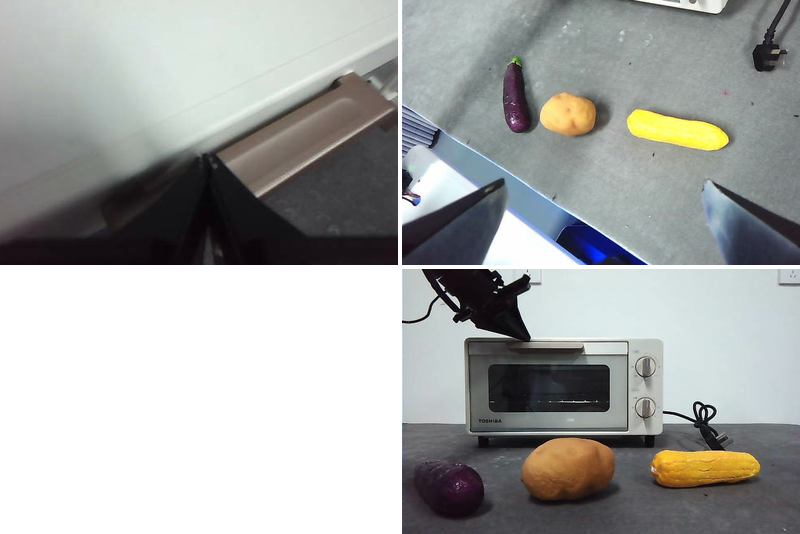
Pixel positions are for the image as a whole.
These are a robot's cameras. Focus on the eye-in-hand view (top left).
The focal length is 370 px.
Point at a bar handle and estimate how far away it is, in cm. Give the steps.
Location: (303, 134)
Opposite edges: (294, 110), (322, 156)
Apparent span = √((322 - 294)² + (156 - 110)²) = 54 px
Physical span ≈ 2.6 cm
Distance from the camera = focal length × physical span / apparent span = 370 × 2.6 / 54 = 17.8 cm
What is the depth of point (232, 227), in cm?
8.2
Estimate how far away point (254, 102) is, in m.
0.162
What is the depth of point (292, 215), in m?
0.345
